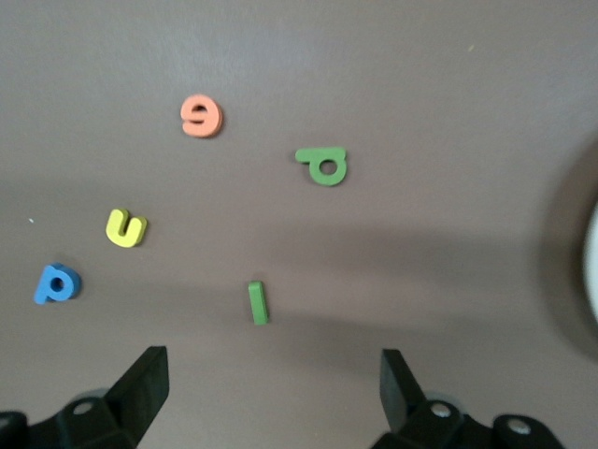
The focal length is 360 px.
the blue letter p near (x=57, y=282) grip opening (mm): 28
